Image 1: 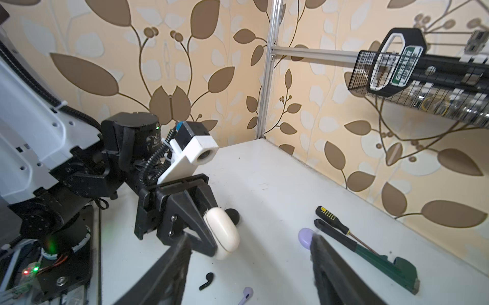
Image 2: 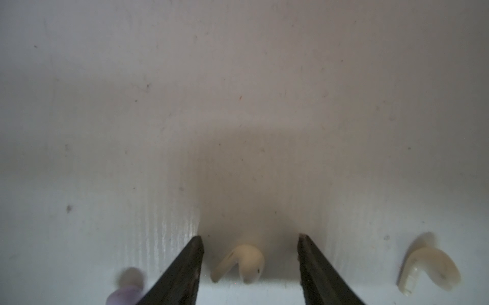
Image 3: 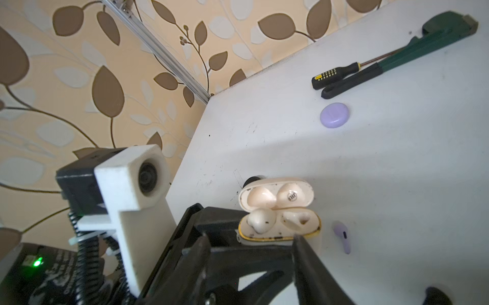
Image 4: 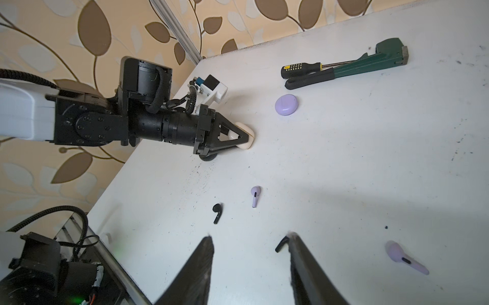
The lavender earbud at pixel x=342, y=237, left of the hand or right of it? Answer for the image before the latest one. right
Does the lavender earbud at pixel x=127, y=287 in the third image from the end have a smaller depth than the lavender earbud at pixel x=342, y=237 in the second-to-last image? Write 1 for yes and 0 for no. 1
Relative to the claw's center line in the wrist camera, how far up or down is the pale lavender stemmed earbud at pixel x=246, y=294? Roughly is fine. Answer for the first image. down: 29 cm
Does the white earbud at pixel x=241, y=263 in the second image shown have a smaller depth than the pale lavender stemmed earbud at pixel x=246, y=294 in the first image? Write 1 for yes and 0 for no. 1
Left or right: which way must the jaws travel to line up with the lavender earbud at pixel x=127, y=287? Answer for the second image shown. left
